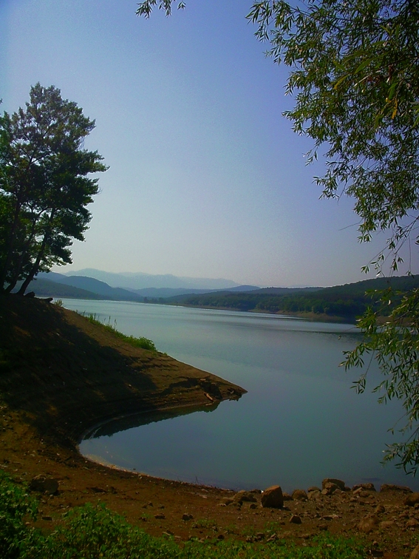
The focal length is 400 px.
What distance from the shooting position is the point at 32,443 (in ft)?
30.6

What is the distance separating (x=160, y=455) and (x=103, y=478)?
3639 mm

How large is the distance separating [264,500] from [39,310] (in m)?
13.8

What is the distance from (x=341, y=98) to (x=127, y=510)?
674 centimetres

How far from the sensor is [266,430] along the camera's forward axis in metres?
15.2

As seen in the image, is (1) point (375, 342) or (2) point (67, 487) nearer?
(1) point (375, 342)

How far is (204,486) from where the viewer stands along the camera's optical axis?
384 inches

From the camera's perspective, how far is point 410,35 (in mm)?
4512

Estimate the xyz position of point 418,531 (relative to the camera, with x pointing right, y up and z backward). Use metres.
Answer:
(3.30, -3.97, -6.34)

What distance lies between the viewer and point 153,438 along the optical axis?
13438 mm

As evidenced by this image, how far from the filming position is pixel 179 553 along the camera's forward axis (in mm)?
4156

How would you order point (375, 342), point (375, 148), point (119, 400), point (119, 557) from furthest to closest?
point (119, 400)
point (375, 148)
point (375, 342)
point (119, 557)

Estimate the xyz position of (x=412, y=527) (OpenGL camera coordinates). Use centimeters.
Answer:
(332, -405, -656)

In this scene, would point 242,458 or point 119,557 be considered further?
point 242,458

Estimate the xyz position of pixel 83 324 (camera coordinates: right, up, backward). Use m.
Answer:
(-6.52, -2.35, -20.75)

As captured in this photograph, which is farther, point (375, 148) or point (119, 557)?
point (375, 148)

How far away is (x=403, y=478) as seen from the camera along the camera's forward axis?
11.9 m

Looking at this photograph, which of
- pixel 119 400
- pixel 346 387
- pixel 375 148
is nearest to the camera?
pixel 375 148

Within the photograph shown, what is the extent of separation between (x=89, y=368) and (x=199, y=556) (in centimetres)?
1294

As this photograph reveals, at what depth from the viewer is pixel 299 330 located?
221ft

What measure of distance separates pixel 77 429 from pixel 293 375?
1752cm

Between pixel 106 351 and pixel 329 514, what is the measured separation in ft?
43.5

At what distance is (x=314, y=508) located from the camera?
812cm
